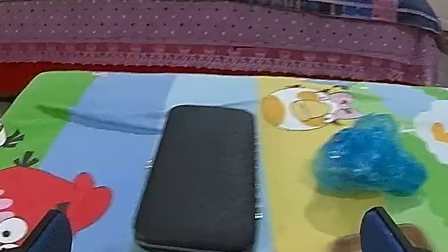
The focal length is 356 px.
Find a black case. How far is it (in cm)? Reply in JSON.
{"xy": [199, 182], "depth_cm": 25.1}
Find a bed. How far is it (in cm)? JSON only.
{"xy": [168, 7], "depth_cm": 100.2}
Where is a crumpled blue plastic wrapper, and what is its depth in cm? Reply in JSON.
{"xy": [366, 160], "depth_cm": 23.7}
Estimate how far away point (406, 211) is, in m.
0.244
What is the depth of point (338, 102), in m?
0.365
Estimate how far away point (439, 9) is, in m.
2.199
